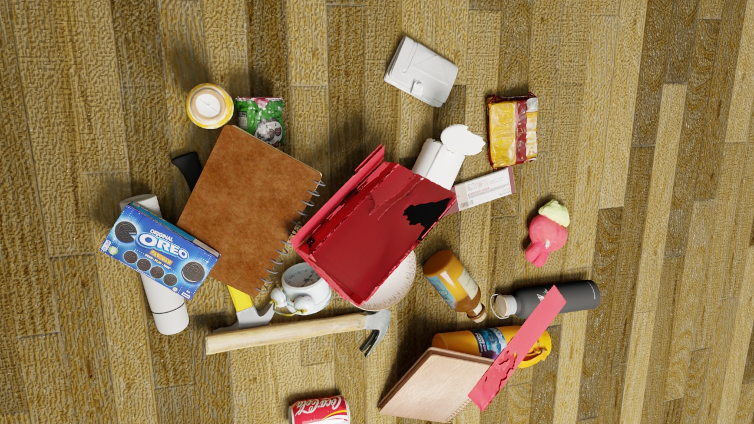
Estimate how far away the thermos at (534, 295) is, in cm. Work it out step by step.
Edge pixels: (492, 308), (600, 293)
True size parallel to the image plane ≈ 21.9 cm
Size in pixels = √((600 − 492)² + (308 − 293)²) = 109 px
Focal length ≈ 540 px
Distance = focal length × true size ÷ size in pixels = 540 × 21.9 ÷ 109 = 108.5 cm
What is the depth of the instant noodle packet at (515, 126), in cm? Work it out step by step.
Edge pixels: (512, 96), (512, 165)
True size parallel to the image plane ≈ 12.6 cm
Size in pixels = 165 − 96 = 69 px
Distance = focal length × true size ÷ size in pixels = 540 × 12.6 ÷ 69 = 98.6 cm
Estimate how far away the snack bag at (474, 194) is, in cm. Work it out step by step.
Edge pixels: (443, 216), (515, 192)
True size parallel to the image plane ≈ 14.3 cm
Size in pixels = √((515 − 443)² + (216 − 192)²) = 76 px
Distance = focal length × true size ÷ size in pixels = 540 × 14.3 ÷ 76 = 101.6 cm
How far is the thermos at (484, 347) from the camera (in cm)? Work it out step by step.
Edge pixels: (437, 333), (550, 352)
True size parallel to the image plane ≈ 22.4 cm
Size in pixels = √((550 − 437)² + (352 − 333)²) = 115 px
Distance = focal length × true size ÷ size in pixels = 540 × 22.4 ÷ 115 = 105.2 cm
